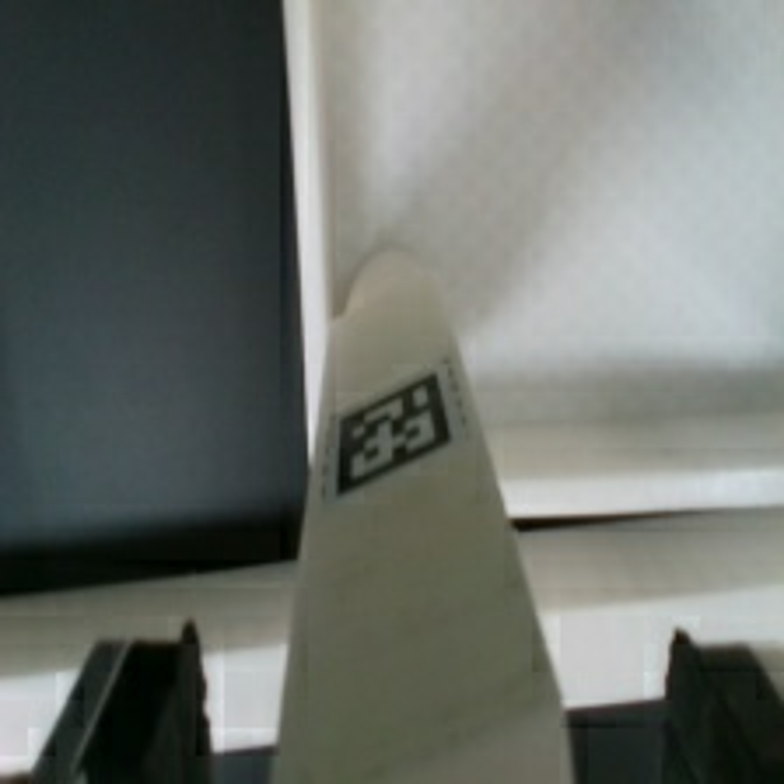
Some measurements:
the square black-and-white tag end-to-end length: 22 mm.
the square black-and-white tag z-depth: 104 mm.
